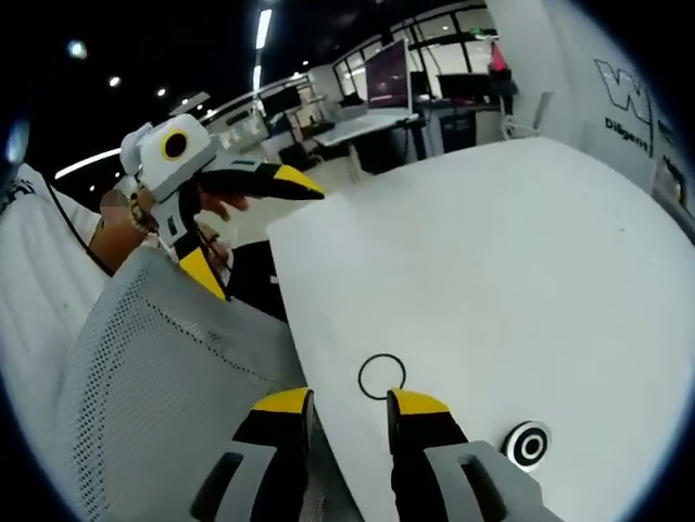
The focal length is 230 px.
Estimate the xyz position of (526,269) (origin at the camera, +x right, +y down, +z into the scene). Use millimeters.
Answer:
(213, -10, 218)

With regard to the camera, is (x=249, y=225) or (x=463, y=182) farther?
(x=249, y=225)

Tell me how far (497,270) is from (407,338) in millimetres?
139

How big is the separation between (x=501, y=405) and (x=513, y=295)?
0.394ft

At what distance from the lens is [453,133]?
1.617 m

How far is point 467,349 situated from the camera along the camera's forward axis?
7.20 inches

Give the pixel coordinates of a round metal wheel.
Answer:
(529, 444)

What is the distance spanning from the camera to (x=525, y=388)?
0.451 ft

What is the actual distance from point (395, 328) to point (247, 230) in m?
2.633

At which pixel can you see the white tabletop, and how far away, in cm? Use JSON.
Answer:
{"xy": [521, 262], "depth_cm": 22.7}

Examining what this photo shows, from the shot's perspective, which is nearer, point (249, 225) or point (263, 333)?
point (263, 333)

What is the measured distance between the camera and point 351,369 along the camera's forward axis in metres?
0.203

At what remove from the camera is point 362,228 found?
359 millimetres

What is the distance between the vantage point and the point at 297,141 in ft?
10.452

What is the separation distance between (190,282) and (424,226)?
30.8cm

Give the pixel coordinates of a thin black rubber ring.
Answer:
[380,376]

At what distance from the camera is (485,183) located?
0.376 m

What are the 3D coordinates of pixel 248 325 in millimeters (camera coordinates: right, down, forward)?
(-109, 52, 224)

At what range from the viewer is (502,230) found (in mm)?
274

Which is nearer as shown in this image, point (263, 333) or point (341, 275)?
point (263, 333)
